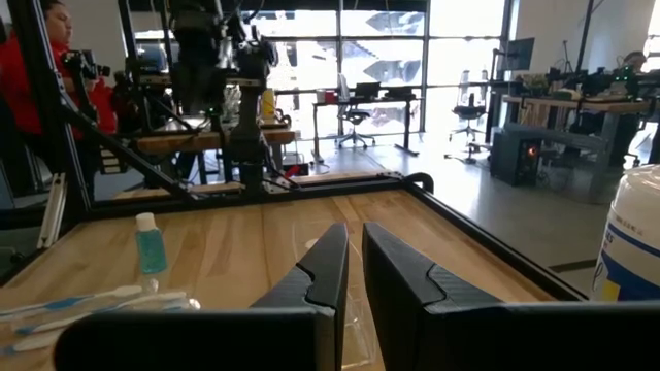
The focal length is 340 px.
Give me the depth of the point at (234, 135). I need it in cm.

From where the picture was taken, the point at (234, 135) is about 71.0 centimeters away.

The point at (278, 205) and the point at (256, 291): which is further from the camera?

Given the point at (278, 205) and the point at (256, 291), the farther one from the lens is the point at (278, 205).

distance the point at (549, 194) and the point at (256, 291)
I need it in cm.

The point at (549, 194) and the point at (256, 291) sit about 320.1 centimeters from each other.

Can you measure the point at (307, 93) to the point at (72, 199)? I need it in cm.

The point at (72, 199) lies at a distance from the point at (307, 93) of about 360.1 centimeters.

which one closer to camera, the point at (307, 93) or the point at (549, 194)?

The nearer to the camera, of the point at (307, 93) and the point at (549, 194), is the point at (549, 194).

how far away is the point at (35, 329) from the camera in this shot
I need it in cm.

From the lens, the point at (35, 329) is about 38.7 centimeters away.

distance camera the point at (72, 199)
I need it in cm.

The distance from the camera to the point at (72, 199) comes out to 66.6 centimeters.

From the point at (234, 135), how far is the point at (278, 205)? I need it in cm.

As the crow flies, the point at (234, 135) to the point at (278, 205) is 17.9 centimeters.

